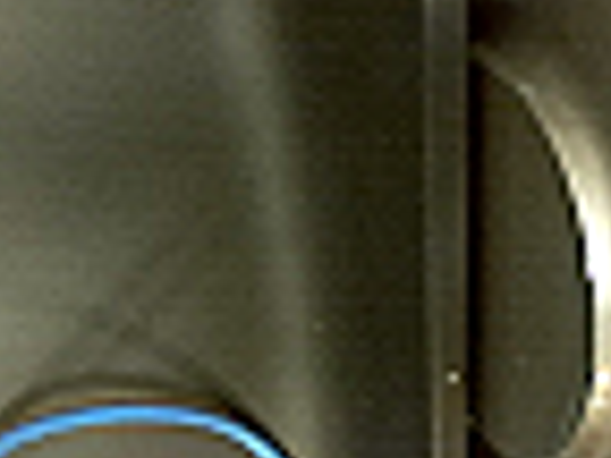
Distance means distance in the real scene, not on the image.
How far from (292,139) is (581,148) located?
0.244 feet

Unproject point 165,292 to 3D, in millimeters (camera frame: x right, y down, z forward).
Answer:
(-34, 16, 195)

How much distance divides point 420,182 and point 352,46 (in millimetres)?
34

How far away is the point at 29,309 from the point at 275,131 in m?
0.070

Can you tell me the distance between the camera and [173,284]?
0.195m

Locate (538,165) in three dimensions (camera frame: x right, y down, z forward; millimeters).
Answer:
(47, -13, 150)

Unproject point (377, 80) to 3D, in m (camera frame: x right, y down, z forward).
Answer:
(0.016, -0.032, 0.171)

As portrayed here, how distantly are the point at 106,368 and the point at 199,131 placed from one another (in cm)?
6.2

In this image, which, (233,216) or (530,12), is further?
(233,216)

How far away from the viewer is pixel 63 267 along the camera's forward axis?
0.188m

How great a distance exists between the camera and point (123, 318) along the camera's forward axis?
0.635 ft

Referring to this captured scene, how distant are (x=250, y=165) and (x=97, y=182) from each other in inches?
1.37

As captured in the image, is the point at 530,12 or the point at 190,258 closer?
the point at 530,12

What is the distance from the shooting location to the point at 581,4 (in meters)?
0.143

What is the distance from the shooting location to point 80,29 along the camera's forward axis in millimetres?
180

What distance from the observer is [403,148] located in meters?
0.171

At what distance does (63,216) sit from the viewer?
186mm

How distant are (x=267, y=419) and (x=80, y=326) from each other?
0.054m

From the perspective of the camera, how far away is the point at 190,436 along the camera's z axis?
0.203m

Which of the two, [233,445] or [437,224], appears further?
[233,445]

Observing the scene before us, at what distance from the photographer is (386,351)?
0.635 feet
